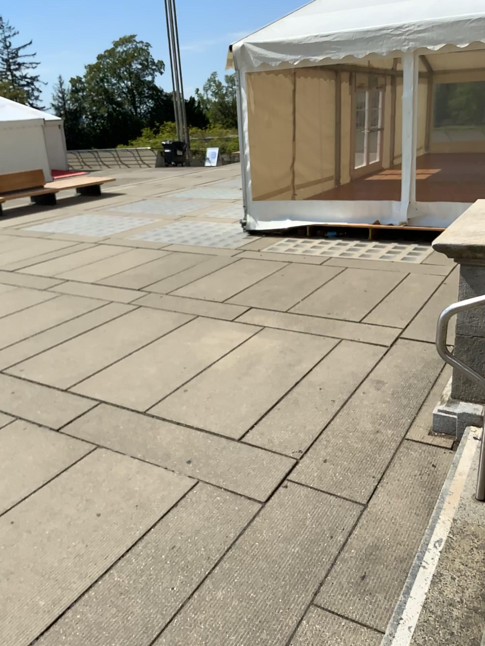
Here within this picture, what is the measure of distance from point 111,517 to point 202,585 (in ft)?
2.12

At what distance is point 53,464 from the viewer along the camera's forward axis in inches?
122

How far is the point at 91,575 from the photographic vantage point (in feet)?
7.58

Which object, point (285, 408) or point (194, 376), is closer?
point (285, 408)

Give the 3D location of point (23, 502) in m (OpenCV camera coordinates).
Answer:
(-1.13, 0.96, 2.80)

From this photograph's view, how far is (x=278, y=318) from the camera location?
4.98 m

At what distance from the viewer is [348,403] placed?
353cm

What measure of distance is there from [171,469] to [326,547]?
0.99 m

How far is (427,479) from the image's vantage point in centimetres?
278

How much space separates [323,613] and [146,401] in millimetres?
2002

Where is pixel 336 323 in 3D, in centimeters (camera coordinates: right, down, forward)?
(84, 6, 480)

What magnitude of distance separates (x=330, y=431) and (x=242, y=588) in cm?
123

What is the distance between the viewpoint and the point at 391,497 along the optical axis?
2658 mm

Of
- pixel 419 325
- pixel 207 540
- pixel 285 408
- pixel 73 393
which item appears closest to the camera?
pixel 207 540

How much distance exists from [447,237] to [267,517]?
1644 millimetres

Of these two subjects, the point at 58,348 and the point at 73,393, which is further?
the point at 58,348

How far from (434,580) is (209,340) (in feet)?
9.39

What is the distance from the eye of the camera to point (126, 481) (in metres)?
2.92

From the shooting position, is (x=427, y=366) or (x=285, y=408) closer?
(x=285, y=408)

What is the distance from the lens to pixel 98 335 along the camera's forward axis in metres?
4.92

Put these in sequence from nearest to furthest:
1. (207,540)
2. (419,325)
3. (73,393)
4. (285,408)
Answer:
(207,540) → (285,408) → (73,393) → (419,325)

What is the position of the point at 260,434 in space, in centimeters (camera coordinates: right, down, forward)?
(11, 71, 325)

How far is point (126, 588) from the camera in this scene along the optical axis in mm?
2236
